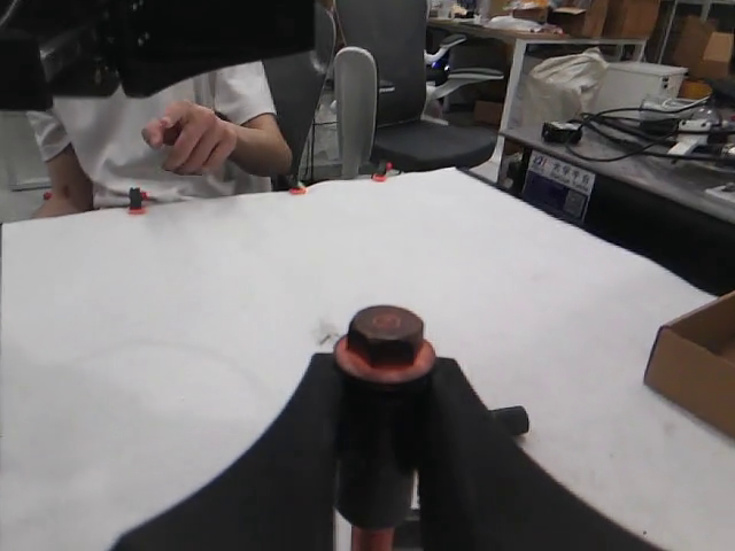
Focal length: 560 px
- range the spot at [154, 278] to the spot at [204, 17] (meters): 0.348
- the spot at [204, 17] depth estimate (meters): 0.218
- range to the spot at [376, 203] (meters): 0.712
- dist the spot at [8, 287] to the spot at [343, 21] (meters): 1.704
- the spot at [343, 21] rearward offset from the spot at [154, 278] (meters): 1.446
